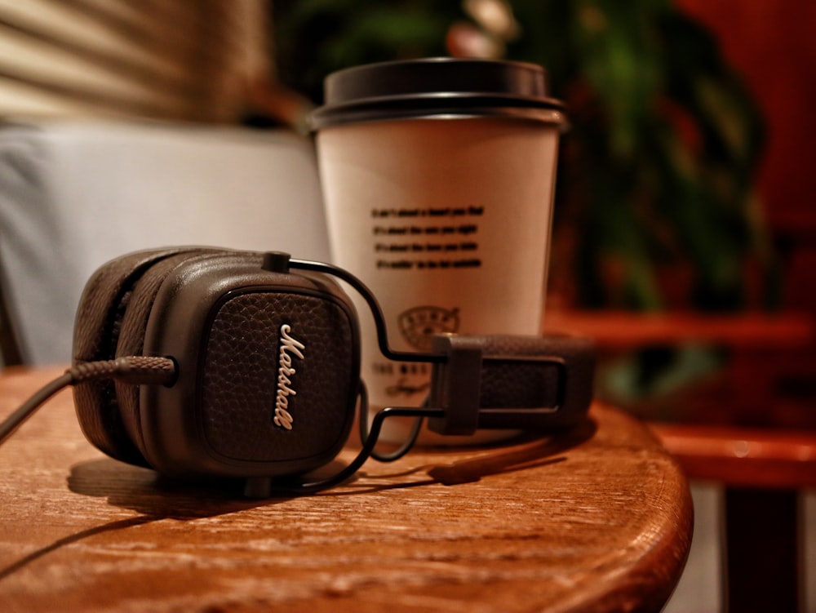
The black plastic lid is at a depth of 404 mm.
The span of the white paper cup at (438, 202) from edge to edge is 79 mm.
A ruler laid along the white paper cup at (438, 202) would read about 133 mm.
